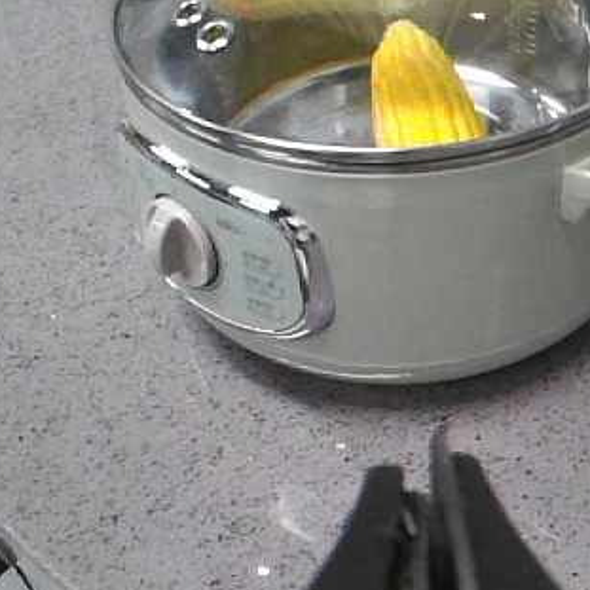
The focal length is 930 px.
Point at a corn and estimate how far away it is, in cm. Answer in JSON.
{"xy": [420, 95], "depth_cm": 42.6}
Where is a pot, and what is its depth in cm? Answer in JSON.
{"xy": [344, 257], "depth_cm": 34.5}
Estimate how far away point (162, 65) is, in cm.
39.2
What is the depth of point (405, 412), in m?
0.414
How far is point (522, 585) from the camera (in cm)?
8.4
